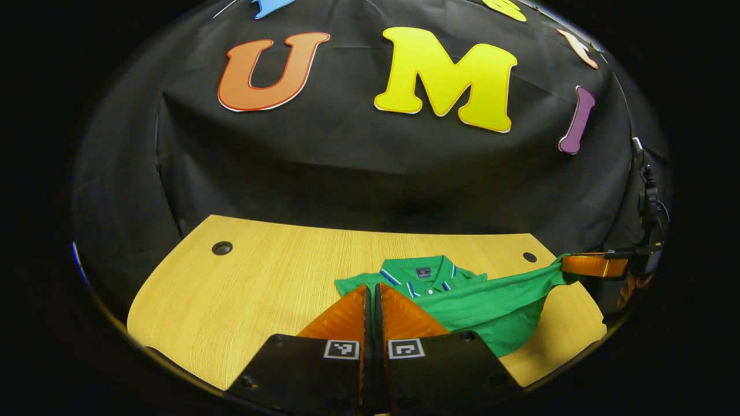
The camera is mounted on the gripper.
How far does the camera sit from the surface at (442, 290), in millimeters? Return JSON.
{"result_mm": 283}

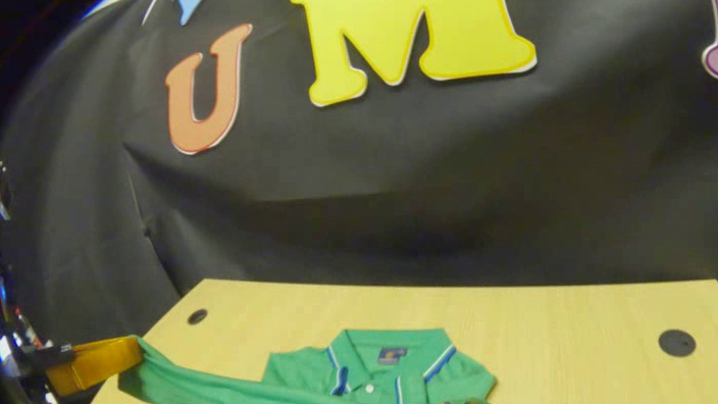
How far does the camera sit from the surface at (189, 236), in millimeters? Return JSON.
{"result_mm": 842}

